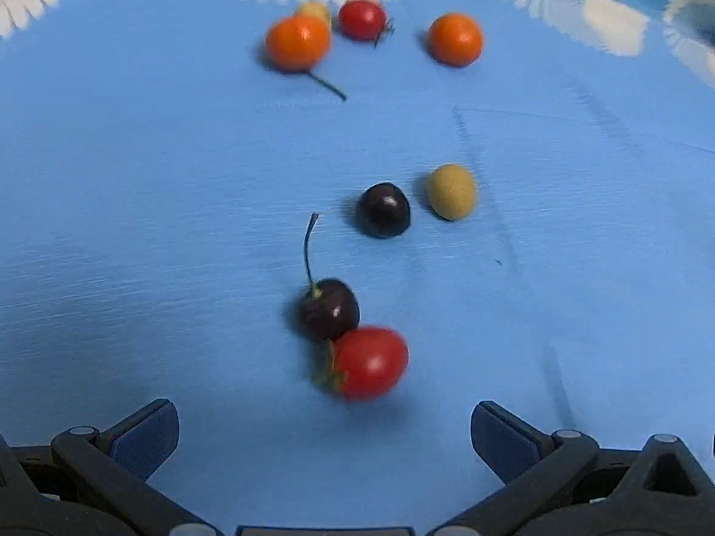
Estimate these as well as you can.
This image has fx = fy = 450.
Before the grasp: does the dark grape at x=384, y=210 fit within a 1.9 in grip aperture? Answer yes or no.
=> Yes.
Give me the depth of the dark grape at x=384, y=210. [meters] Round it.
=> The camera is 0.20 m from the dark grape at x=384, y=210.
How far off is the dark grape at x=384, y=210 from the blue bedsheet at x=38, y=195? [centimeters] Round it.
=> Somewhere around 17 cm.
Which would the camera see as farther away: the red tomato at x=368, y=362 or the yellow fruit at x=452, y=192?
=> The yellow fruit lies farther out.
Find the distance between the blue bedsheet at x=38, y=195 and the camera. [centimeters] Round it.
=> Looks like 19 cm.
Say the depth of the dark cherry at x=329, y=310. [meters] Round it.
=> I'd say 0.18 m.
